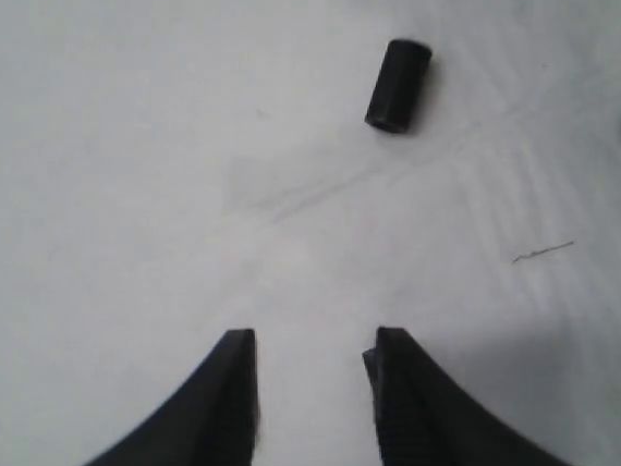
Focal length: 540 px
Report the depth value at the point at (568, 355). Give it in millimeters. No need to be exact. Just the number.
208
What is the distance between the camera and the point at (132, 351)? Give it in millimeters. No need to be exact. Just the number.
267
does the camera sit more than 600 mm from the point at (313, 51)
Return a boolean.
false
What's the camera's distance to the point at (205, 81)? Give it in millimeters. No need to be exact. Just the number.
276
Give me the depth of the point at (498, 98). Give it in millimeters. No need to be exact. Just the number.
229
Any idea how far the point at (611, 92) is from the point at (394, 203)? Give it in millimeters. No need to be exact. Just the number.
96
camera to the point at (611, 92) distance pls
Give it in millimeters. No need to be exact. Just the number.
216
